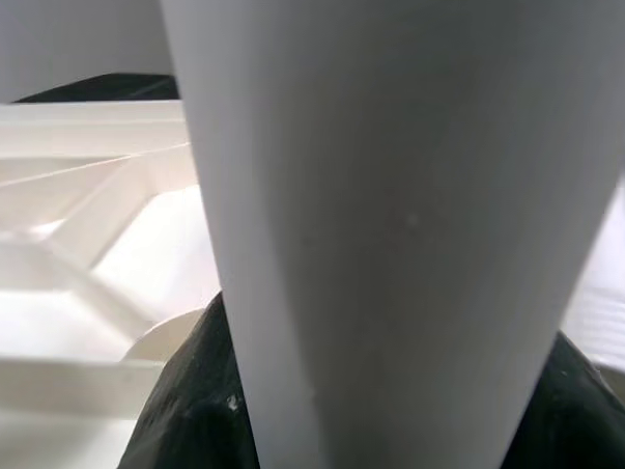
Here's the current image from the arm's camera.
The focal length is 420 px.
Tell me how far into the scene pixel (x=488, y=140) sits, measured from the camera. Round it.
About 4 centimetres.
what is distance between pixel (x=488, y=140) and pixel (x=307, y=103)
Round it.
2 centimetres or so.
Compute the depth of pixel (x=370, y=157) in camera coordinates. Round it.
The depth is 5 centimetres.
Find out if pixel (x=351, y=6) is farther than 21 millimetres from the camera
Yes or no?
Yes
